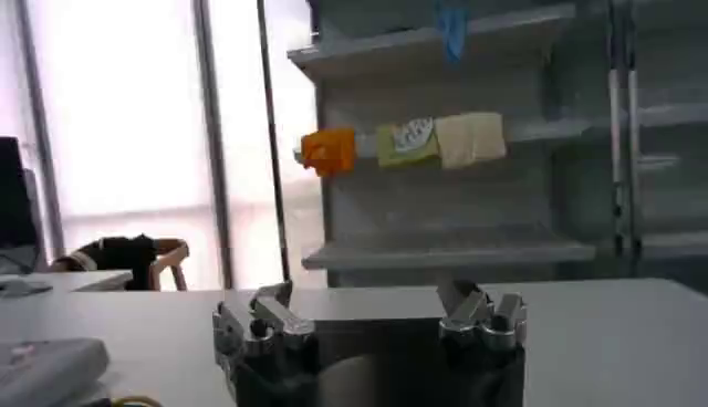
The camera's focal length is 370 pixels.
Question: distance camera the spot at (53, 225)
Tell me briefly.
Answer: The spot at (53, 225) sits about 7.6 feet away.

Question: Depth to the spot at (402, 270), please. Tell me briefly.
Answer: About 5.0 feet from the camera.

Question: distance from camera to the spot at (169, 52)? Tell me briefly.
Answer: Approximately 6.6 feet.

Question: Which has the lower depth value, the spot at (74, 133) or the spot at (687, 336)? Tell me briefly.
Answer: The spot at (687, 336), I think.

